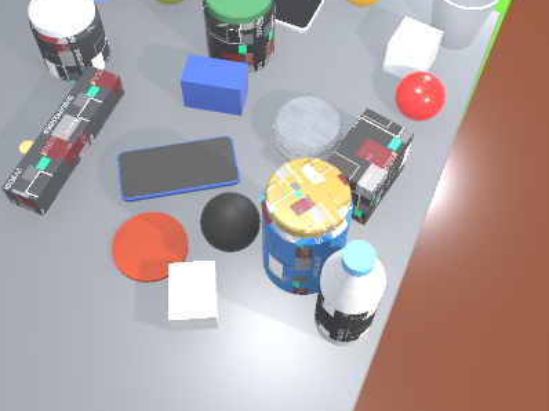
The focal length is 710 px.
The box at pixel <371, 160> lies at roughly 77.9 centimeters from the camera.
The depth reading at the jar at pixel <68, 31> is 84.4 centimeters.
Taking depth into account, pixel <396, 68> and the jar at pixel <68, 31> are 41.4 centimeters apart.
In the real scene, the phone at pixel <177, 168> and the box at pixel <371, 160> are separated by 23.6 centimeters, point to point.
